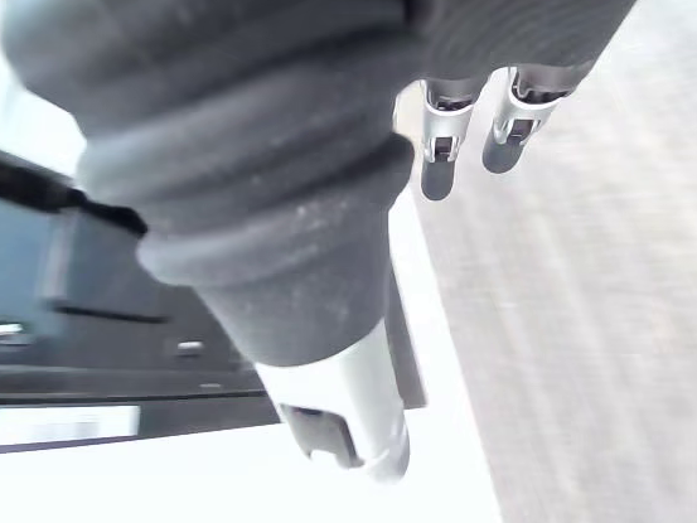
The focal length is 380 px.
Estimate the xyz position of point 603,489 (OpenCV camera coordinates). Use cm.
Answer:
(29.6, 26.6, 46.0)

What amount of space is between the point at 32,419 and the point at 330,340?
129 mm

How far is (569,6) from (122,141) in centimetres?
8.0

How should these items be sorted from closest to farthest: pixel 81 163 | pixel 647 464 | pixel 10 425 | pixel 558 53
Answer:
pixel 81 163 < pixel 558 53 < pixel 10 425 < pixel 647 464

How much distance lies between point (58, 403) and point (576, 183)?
624mm

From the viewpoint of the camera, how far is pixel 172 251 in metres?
0.059

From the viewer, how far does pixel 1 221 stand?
0.490ft

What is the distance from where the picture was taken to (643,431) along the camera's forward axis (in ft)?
1.493

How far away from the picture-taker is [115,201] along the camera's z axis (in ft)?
0.188

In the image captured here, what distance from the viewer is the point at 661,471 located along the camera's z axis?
0.437 meters

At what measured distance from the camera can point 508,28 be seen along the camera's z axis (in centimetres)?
7.4

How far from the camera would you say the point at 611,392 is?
1.577ft

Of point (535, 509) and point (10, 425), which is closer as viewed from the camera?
point (10, 425)

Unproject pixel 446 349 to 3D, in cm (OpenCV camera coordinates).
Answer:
(14.0, 12.7, 55.5)

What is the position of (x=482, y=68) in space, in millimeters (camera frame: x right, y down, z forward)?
(28, -41, 84)

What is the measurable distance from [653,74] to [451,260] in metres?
0.355

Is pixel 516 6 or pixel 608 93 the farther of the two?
pixel 608 93

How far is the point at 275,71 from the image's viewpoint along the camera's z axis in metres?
0.048

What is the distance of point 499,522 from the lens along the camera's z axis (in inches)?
18.22

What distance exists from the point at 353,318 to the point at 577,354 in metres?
0.540

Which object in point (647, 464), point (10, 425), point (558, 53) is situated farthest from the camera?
point (647, 464)

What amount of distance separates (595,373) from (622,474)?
113 mm

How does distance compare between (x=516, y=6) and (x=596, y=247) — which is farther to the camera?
(x=596, y=247)
